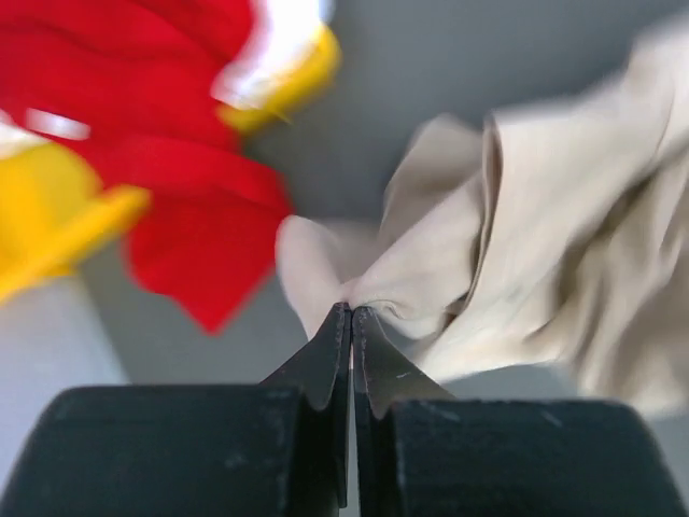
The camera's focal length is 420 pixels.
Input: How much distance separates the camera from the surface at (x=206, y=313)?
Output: 37.8cm
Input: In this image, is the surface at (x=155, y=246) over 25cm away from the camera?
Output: yep
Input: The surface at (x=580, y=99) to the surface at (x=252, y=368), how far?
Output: 34.4cm
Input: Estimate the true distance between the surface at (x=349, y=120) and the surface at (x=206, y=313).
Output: 21.1cm
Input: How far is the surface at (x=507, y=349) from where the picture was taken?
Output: 26.9cm
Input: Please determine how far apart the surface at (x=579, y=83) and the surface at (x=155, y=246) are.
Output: 36.5cm
